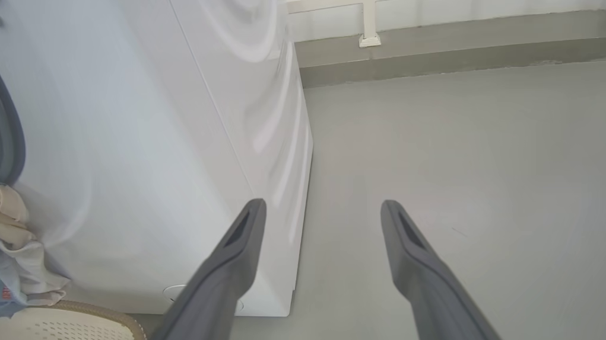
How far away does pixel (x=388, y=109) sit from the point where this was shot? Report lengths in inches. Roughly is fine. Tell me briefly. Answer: Somewhere near 31 in.
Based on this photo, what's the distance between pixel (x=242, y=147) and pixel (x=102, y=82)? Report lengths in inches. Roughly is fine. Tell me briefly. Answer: Straight line: 5 in.
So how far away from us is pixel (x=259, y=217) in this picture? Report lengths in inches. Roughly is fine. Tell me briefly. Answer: Estimated at 4 in.
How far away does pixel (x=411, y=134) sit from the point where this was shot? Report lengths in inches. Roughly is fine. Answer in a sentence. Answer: It's 28 in away.
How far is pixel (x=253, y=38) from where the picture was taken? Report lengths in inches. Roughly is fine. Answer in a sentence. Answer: It's 13 in away.
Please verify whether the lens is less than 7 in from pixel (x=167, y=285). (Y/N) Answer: N
